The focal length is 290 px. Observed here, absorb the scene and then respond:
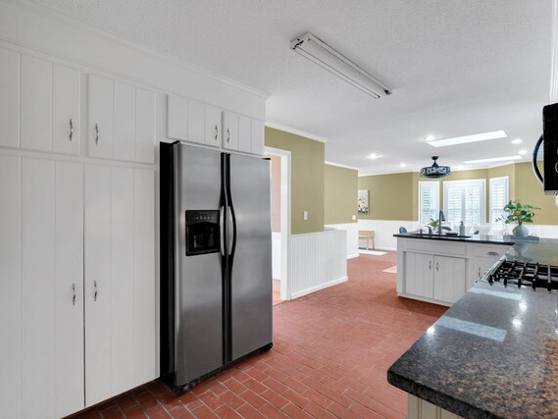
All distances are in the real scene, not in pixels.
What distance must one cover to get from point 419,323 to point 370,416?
1793 mm

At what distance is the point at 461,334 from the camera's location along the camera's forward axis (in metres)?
0.95

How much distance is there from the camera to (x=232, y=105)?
271 cm

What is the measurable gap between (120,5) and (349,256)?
22.8 feet

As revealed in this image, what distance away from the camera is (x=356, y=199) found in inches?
322

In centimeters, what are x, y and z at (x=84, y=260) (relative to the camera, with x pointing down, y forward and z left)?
(33, 186, 124)

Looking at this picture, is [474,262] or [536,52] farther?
[474,262]

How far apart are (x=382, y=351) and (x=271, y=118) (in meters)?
2.95

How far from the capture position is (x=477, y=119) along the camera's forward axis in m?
3.75

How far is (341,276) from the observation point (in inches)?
205

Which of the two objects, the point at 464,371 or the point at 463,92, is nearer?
the point at 464,371

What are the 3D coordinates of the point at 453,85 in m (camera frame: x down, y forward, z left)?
(-1.18, 2.74, -1.66)

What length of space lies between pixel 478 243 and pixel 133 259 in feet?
12.5

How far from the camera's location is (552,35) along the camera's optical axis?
188cm

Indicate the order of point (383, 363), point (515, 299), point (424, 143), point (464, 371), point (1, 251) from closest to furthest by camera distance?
point (464, 371) → point (515, 299) → point (1, 251) → point (383, 363) → point (424, 143)

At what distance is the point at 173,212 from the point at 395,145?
4.56m

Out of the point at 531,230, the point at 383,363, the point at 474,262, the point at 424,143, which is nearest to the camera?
the point at 383,363

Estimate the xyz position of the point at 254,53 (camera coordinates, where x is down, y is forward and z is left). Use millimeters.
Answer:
(-1189, 2205, 186)

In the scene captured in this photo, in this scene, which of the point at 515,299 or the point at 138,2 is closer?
the point at 515,299

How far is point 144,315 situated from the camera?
212 centimetres

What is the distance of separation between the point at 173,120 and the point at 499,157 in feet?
23.3

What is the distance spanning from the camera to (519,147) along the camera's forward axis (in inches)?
212

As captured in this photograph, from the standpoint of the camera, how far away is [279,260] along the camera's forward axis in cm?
502
